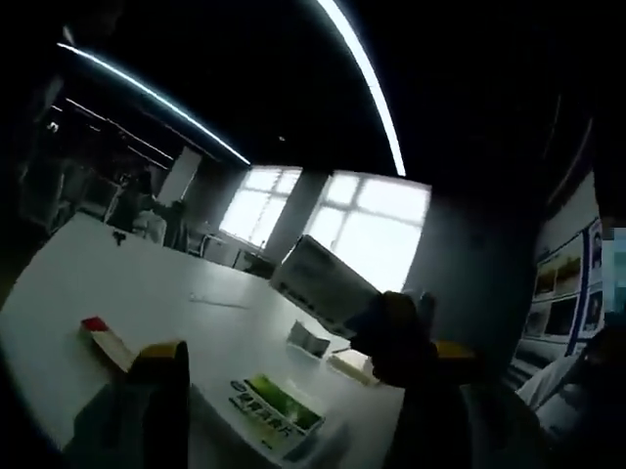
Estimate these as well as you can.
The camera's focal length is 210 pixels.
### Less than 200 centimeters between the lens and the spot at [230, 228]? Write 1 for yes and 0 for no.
0

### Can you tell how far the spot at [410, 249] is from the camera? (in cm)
About 234.0 centimeters.

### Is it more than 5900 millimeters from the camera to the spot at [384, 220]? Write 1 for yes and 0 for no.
0

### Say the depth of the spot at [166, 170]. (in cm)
About 431.5 centimeters.

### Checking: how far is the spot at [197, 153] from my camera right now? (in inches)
About 192.5 inches.

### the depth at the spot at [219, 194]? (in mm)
About 4982 millimeters.

